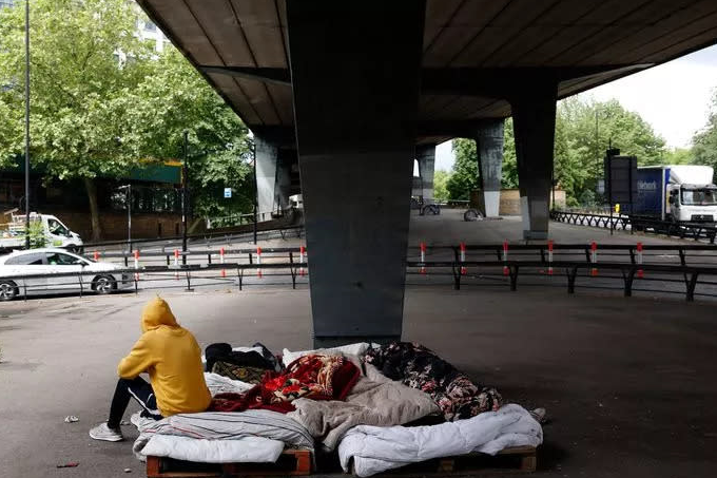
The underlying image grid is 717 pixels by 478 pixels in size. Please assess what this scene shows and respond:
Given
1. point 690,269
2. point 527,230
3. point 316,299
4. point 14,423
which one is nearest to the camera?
point 14,423

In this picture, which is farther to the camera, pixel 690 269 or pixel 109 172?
pixel 109 172

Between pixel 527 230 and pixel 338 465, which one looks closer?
pixel 338 465

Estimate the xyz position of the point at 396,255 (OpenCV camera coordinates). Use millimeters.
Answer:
(492, 215, 10176)

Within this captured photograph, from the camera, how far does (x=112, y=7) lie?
46974 mm

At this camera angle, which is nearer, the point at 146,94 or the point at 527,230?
the point at 527,230

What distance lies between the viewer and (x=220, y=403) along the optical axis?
280 inches

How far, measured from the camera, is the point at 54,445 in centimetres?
714

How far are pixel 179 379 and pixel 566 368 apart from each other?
228 inches

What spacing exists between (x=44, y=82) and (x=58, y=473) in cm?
4348

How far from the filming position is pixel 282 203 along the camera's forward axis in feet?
247

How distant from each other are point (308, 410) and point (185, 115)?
4271cm

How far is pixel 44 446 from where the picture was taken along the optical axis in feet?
23.3

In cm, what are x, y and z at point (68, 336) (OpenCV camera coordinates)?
(-534, 178, 1447)

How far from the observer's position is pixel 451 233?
157ft

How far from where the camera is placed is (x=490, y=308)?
17714 millimetres

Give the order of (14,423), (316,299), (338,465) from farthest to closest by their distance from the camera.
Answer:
(316,299) > (14,423) > (338,465)

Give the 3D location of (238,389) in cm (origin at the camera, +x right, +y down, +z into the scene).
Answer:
(-127, 160, 840)

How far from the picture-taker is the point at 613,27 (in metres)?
24.7

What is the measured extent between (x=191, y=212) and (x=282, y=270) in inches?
1253

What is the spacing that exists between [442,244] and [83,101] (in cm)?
2211

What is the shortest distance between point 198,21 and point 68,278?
347 inches

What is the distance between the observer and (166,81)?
45.7 m
